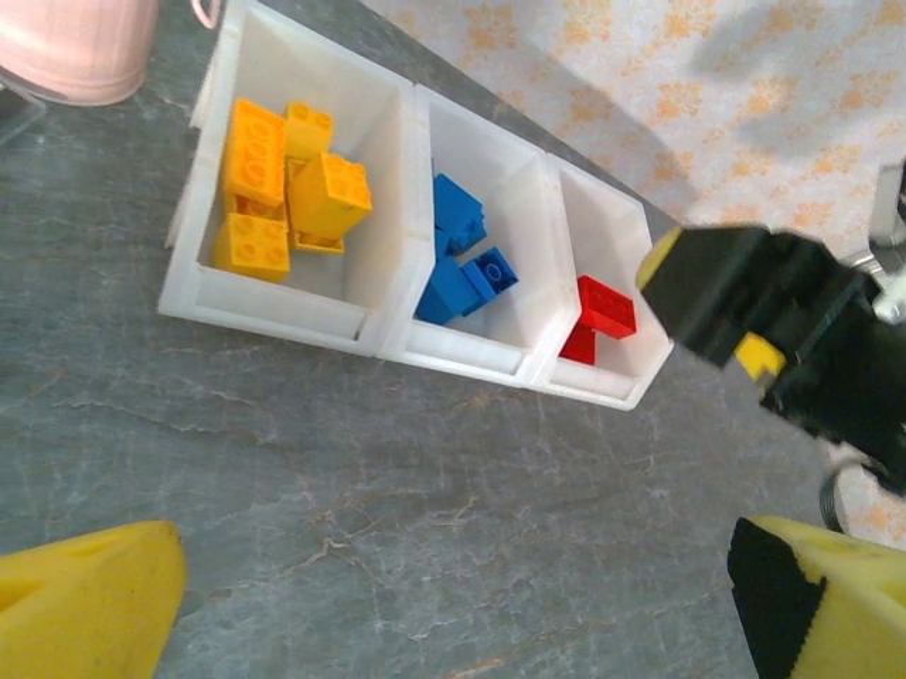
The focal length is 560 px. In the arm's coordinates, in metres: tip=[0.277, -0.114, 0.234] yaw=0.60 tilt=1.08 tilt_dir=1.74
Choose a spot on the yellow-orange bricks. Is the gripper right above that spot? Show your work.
Yellow-orange bricks: at (283, 177)
Where the gripper would land: (162, 596)
Error right in the picture ≈ 0.011 m
Error up in the picture ≈ 0.228 m
Picture right, in the arm's axes = (cos(yaw), sin(yaw)) = (cos(0.60), sin(0.60)) = (0.825, 0.565)
Picture up, in the arm's axes = (-sin(yaw), cos(yaw)) = (-0.565, 0.825)
Move = error right * picture right + error up * picture up = 0.011 * (0.825, 0.565) + 0.228 * (-0.565, 0.825) = (-0.120, 0.194) m
Target = tip + move = (0.277, -0.114) + (-0.120, 0.194) = (0.157, 0.080) m
Distance to move = sqrt((-0.120)^2 + 0.194^2) = 0.228 m
Lined up (within 0.02 m)? 0.228 >= 0.02, so no
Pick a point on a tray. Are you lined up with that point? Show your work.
Tray: at (402, 214)
Where the gripper would land: (162, 596)
Error right in the picture ≈ 0.070 m
Error up in the picture ≈ 0.201 m
Picture right, in the arm's axes = (cos(yaw), sin(yaw)) = (cos(0.60), sin(0.60)) = (0.825, 0.565)
Picture up, in the arm's axes = (-sin(yaw), cos(yaw)) = (-0.565, 0.825)
Move = error right * picture right + error up * picture up = 0.070 * (0.825, 0.565) + 0.201 * (-0.565, 0.825) = (-0.056, 0.205) m
Target = tip + move = (0.277, -0.114) + (-0.056, 0.205) = (0.221, 0.091) m
Distance to move = sqrt((-0.056)^2 + 0.205^2) = 0.213 m
Lined up (within 0.02 m)? 0.213 >= 0.02, so no
